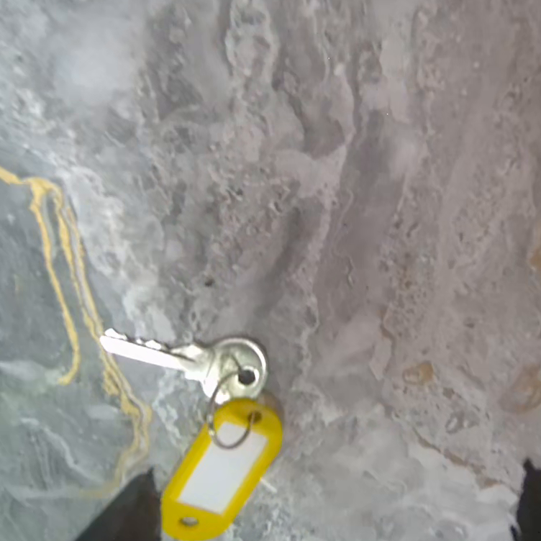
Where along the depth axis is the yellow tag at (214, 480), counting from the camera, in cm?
Approximately 13.7 cm
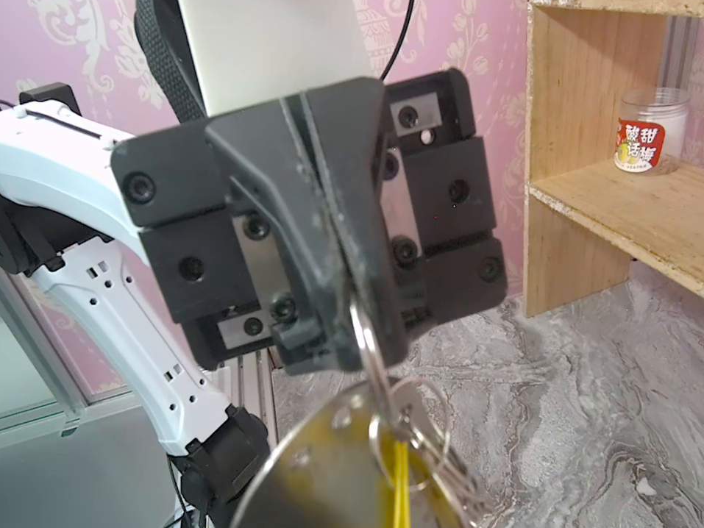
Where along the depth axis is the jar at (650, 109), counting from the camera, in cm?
Approximately 61.3 cm
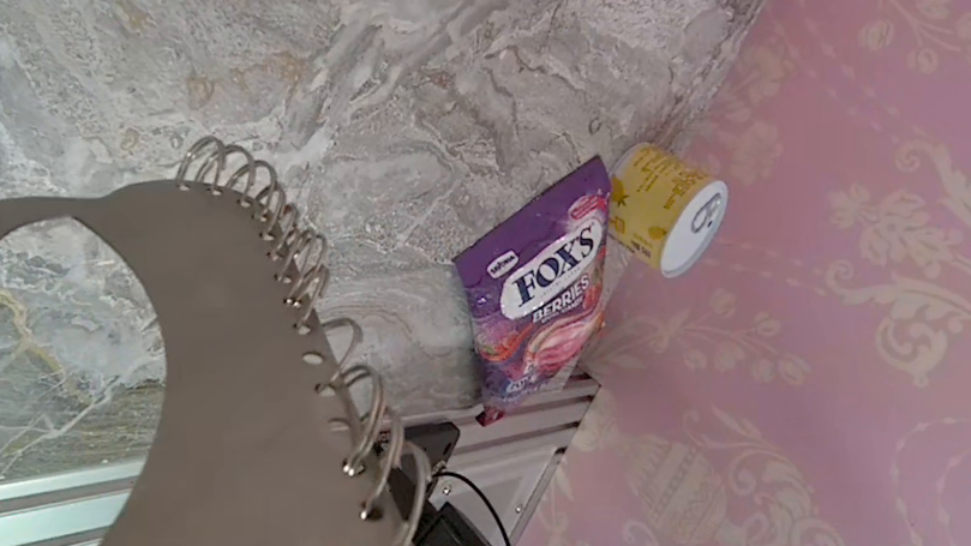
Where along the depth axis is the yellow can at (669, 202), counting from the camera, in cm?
Approximately 56.6 cm
